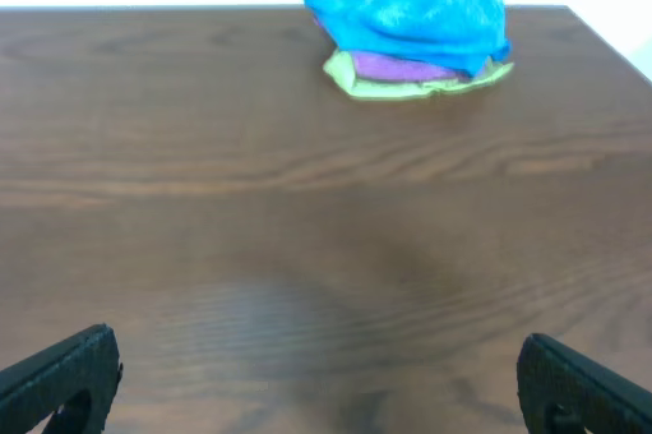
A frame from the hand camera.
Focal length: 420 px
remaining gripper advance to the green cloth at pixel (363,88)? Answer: Still 0.398 m.
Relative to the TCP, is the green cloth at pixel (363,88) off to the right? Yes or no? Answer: Yes.
